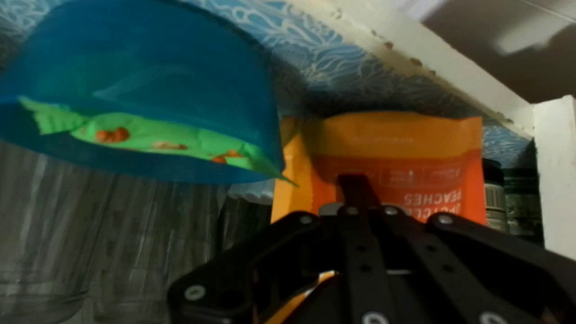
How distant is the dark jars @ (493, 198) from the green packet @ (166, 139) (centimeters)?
25.3 centimeters.

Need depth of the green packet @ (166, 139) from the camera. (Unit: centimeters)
10.1 centimeters.

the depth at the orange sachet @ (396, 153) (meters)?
0.168 meters.

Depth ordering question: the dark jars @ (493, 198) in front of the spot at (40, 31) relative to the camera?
No.

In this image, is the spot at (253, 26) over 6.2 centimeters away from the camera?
Yes.

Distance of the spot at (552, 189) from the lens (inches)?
7.8 inches.

